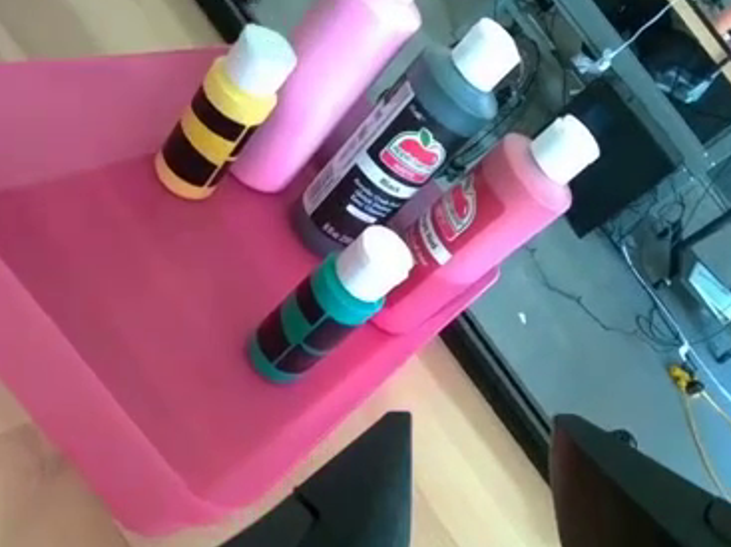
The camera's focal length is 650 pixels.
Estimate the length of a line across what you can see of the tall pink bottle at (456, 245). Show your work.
Actual span ≈ 16.5 cm
Edges: (373, 323), (585, 127)
Span in pixels = √((585 − 373)² + (323 − 127)²) = 289 px
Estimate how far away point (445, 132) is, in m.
0.328
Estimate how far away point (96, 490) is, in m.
0.247
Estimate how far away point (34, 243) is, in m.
0.285
